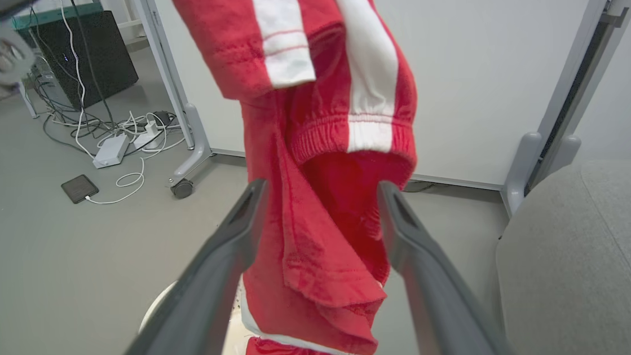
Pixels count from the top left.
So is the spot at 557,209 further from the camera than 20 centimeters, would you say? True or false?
True
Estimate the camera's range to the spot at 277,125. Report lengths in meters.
About 0.125 meters from the camera.
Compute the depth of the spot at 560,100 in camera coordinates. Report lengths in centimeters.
It's about 54.3 centimeters away.
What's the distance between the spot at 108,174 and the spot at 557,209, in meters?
Around 1.298 meters.
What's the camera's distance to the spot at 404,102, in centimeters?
11.4 centimeters, roughly.
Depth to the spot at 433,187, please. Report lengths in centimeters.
Roughly 83.2 centimeters.
